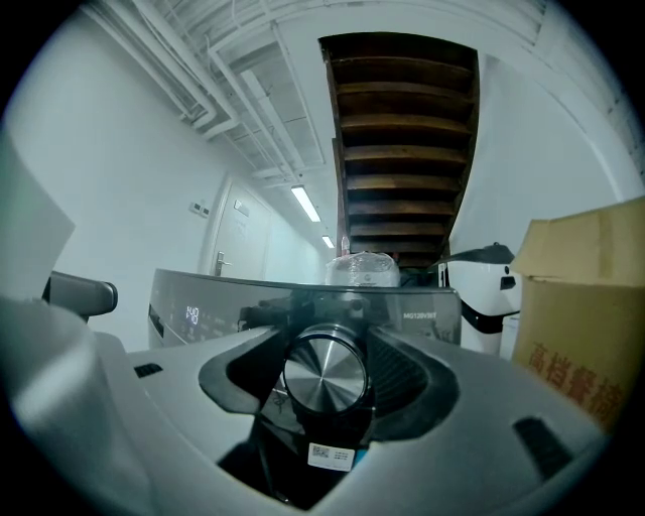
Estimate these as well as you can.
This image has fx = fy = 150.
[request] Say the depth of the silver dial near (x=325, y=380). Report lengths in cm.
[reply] Somewhere near 8.0 cm.
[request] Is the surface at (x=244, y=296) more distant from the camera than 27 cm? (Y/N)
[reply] N
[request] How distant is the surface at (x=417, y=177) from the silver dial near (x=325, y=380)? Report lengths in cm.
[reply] They're about 168.9 cm apart.
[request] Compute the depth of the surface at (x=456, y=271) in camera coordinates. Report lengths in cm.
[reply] 78.9 cm or so.
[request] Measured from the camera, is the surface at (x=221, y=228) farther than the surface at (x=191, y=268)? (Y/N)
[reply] Y
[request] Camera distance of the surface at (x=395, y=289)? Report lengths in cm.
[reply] I'd estimate 10.3 cm.
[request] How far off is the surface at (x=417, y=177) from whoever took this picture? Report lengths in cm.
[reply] 124.1 cm.
